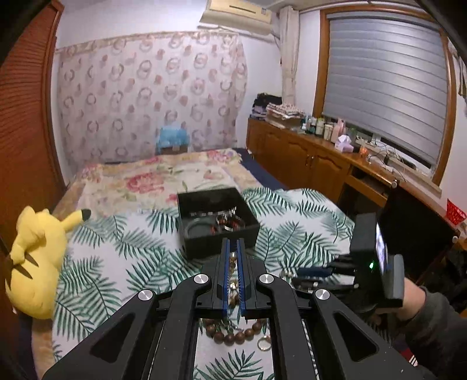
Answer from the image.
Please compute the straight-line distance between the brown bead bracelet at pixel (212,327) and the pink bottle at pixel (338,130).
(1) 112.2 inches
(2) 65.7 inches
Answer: (2) 65.7 inches
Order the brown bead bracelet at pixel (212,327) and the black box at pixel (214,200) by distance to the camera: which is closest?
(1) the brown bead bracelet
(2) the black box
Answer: (1) the brown bead bracelet
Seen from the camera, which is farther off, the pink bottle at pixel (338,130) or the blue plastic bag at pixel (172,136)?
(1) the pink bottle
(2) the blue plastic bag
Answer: (2) the blue plastic bag
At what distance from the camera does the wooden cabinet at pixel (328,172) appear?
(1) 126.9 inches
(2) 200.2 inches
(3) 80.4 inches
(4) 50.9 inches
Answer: (4) 50.9 inches
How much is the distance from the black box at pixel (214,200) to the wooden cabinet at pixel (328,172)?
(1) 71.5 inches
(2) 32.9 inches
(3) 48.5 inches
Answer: (3) 48.5 inches
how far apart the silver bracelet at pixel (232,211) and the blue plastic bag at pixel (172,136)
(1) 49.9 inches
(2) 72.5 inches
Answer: (2) 72.5 inches
